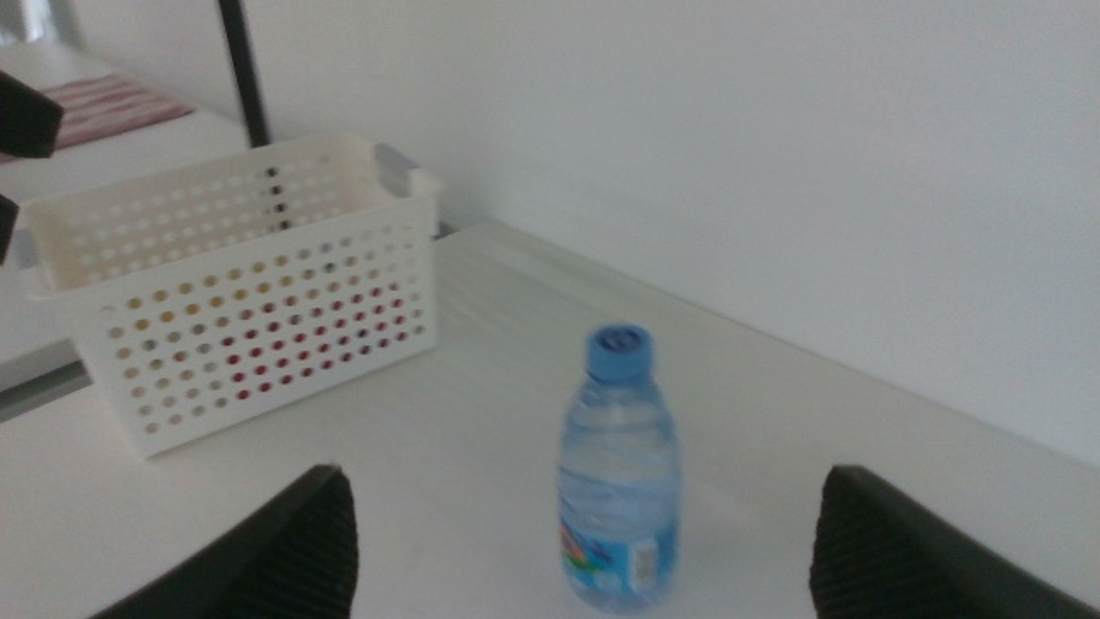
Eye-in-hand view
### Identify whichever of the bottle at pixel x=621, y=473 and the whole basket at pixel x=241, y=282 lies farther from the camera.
Looks like the whole basket.

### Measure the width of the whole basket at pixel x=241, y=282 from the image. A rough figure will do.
Probably around 25 cm.

